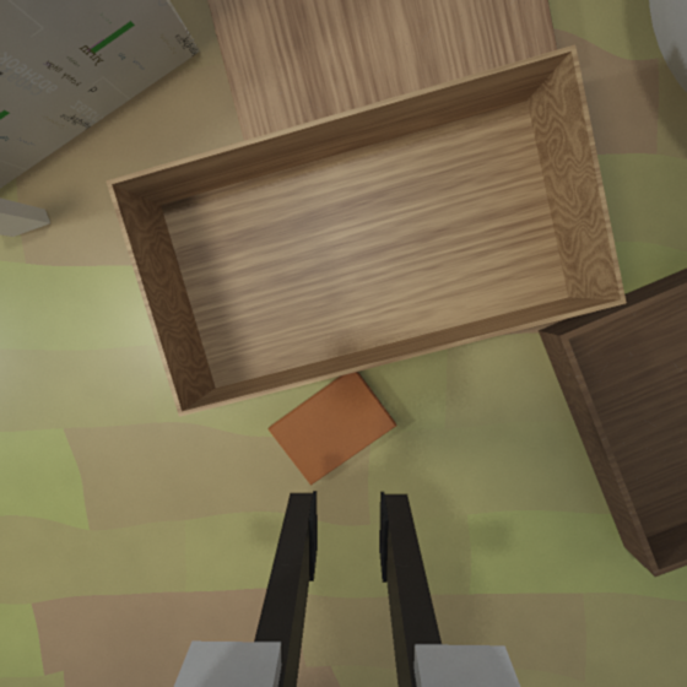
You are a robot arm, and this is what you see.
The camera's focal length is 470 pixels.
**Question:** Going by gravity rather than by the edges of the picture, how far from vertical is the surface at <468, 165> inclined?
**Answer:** 90 degrees

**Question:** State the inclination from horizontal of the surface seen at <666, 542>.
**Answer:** 90 degrees

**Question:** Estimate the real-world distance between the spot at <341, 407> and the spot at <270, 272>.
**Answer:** 8.1 cm

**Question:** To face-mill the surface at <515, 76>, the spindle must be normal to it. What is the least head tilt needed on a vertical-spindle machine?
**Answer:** 90 degrees

